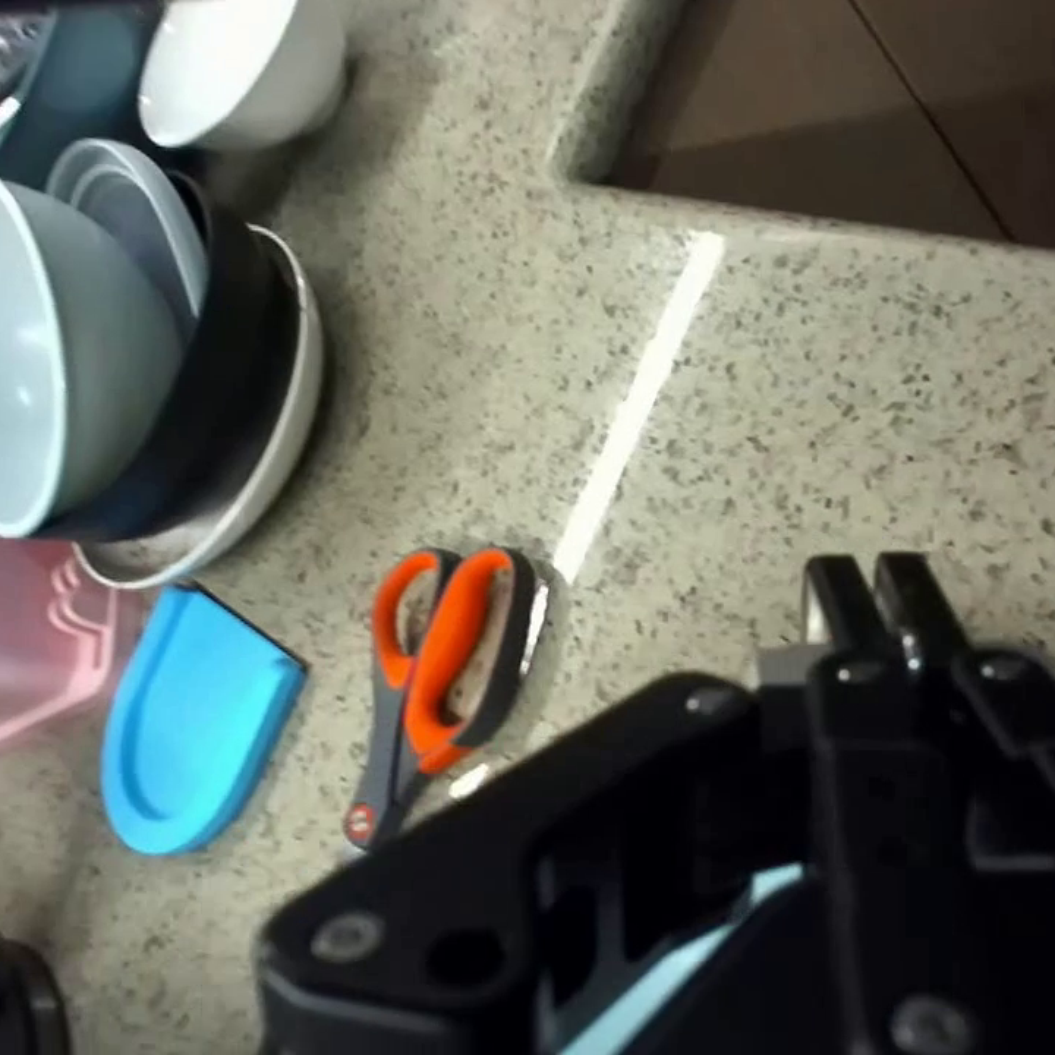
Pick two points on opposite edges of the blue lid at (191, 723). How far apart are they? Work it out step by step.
Real size ≈ 10.2 cm
Opposite edges: (134, 849), (239, 620)
Size in pixels = √((239 − 134)² + (849 − 620)²) = 252 px
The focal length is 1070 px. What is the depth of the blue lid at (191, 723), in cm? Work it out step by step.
Depth = focal length × real size ÷ size in pixels = 1070 × 10.2 ÷ 252 = 43.3 cm
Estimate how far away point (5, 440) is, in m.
0.473
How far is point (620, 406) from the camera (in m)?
0.381
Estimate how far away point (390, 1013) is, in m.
0.081
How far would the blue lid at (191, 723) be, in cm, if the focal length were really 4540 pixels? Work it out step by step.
Depth = focal length × real size ÷ size in pixels = 4540 × 10.2 ÷ 252 = 183.8 cm
